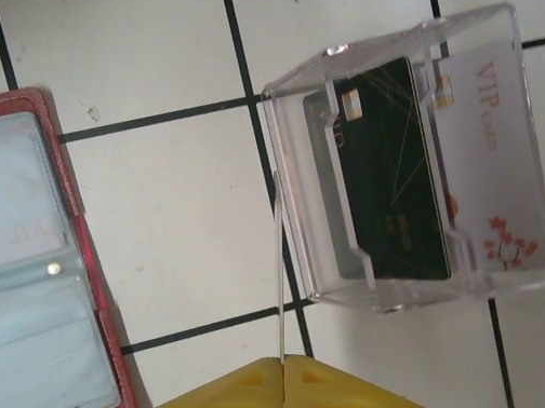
Query: Is the distance from the camera to the point at (379, 400) smaller than the distance from the camera to the point at (367, 184)?
A: Yes
B: No
Result: A: Yes
Query: please estimate depth for the point at (269, 288)
A: 29.6 in
B: 12.3 in
C: 19.1 in
D: 8.0 in
Result: D: 8.0 in
Query: Along the viewing direction, how far away is the point at (319, 167)?
A: 7.9 in
B: 17.4 in
Result: A: 7.9 in
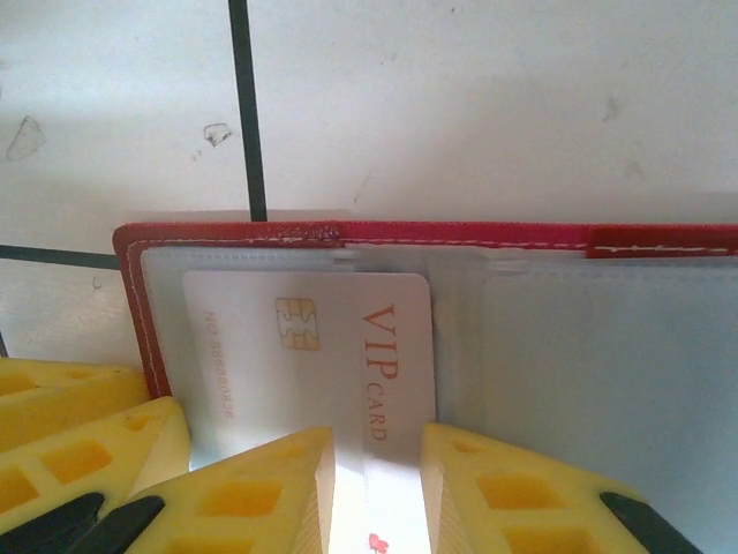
Query: Is the distance from the camera to the point at (533, 58) smaller than the distance from the camera to the point at (166, 478)?
A: Yes
B: No
Result: A: Yes
Query: please estimate depth for the point at (482, 167)
A: 3.0 in
B: 1.7 in
Result: A: 3.0 in
Query: Along the viewing direction, how far away is the point at (384, 262)?
A: 1.8 in
B: 3.3 in
C: 0.9 in
D: 6.2 in
Result: B: 3.3 in
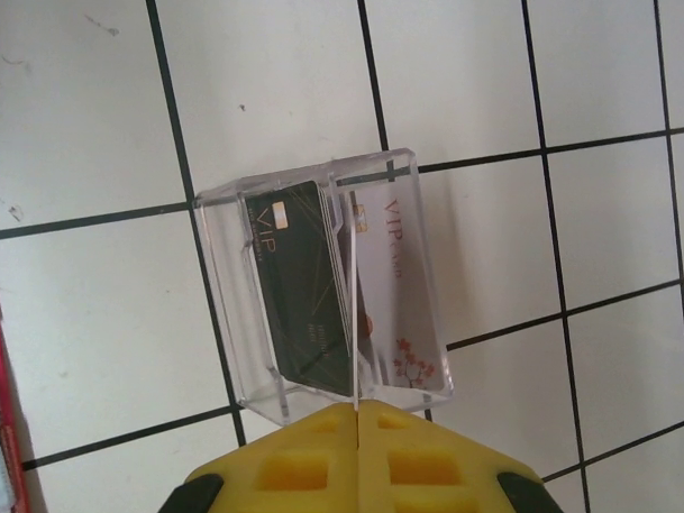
Query: Is the distance from the camera to the point at (450, 239) smaller than the distance from the camera to the point at (70, 459)?
A: No
B: Yes
Result: A: No
Query: please estimate depth for the point at (222, 110)
A: 8.2 in
B: 21.8 in
C: 13.4 in
D: 35.6 in
Result: A: 8.2 in
Query: Along the viewing direction, how far away is the point at (558, 424)?
A: 20.7 in
B: 10.7 in
Result: B: 10.7 in
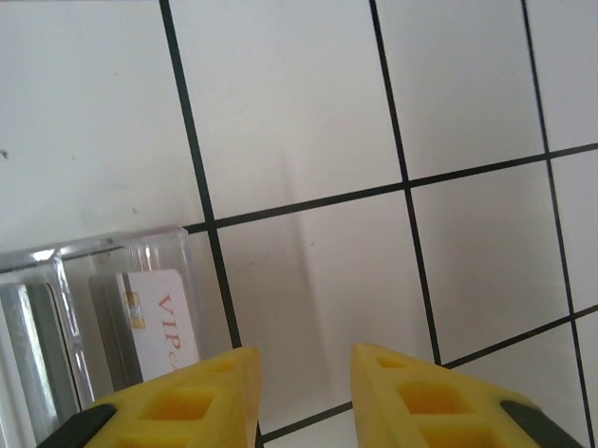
Query: Is the distance from the camera to the point at (492, 271) smaller than the distance from the camera to the point at (23, 30)?
A: Yes
B: No
Result: B: No
Query: please estimate depth for the point at (43, 103)
A: 5.6 in
B: 3.5 in
Result: A: 5.6 in
Query: Along the viewing direction, how far away is the point at (176, 53)?
A: 39.5 in
B: 11.5 in
C: 6.2 in
D: 21.3 in
Result: C: 6.2 in
